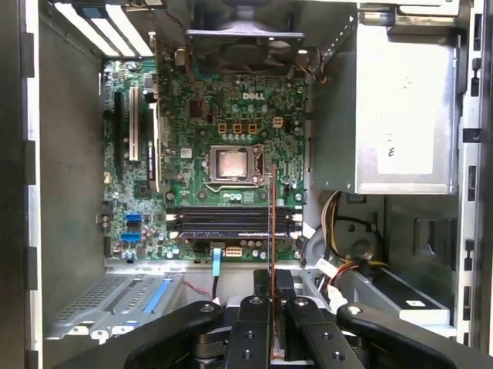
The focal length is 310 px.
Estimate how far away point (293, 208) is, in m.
0.366
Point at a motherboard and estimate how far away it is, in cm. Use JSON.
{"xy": [196, 141], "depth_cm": 37.0}
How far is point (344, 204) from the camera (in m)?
0.387
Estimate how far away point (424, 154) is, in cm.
23.5
